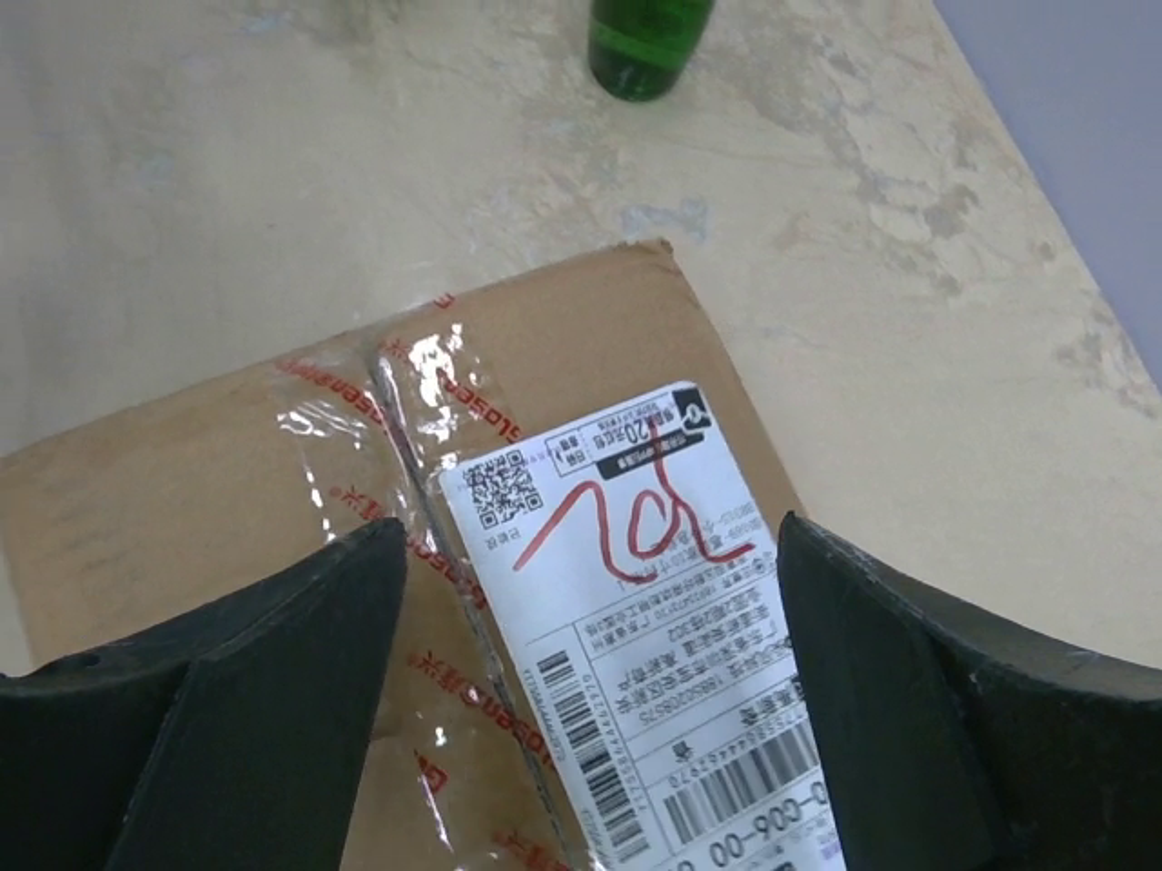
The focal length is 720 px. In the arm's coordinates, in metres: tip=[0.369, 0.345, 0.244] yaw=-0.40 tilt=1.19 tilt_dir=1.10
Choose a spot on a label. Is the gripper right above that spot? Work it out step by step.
Label: at (620, 539)
Spot straight below the gripper: (565, 558)
Offset right in the image ≈ 0.015 m
Offset up in the image ≈ 0.006 m
Image right, in the arm's axes = (cos(yaw), sin(yaw)) = (cos(-0.40), sin(-0.40)) = (0.921, -0.389)
Image up, in the arm's axes = (-sin(yaw), cos(yaw)) = (0.389, 0.921)
Move = offset right × image right + offset up × image up = 0.015 × (0.921, -0.389) + 0.006 × (0.389, 0.921) = (0.016, 0.000) m
Goal = tip + move = (0.369, 0.345) + (0.016, 0.000) = (0.385, 0.345) m
Length of the move = √(0.016² + 0.000²) = 0.016 m
Lined up (within 0.02 m)? 0.016 < 0.02, so yes
